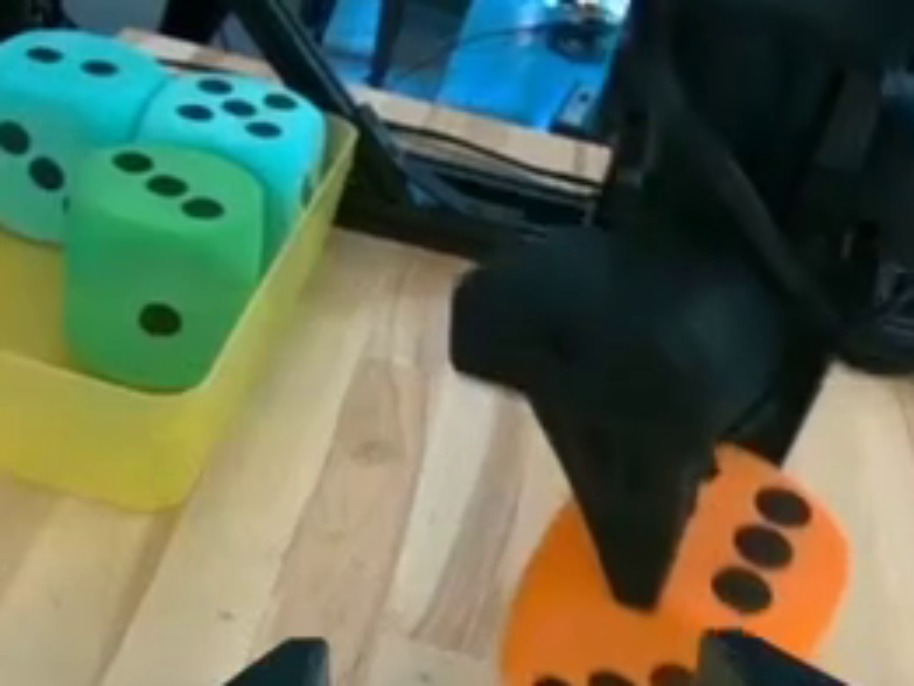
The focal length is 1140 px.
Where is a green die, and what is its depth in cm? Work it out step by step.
Position in the image: (166, 218)
Edge pixels: (69, 254), (256, 281)
Apparent size = √((256 - 69)² + (281 - 254)²) = 189 px
Real size ≈ 7.5 cm
Distance from the camera = focal length × real size / apparent size = 1140 × 7.5 / 189 = 45.2 cm
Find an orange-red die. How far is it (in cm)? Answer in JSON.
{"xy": [600, 656], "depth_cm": 31.5}
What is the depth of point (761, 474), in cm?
33.6
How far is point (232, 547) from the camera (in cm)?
44.4
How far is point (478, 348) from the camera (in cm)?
23.5
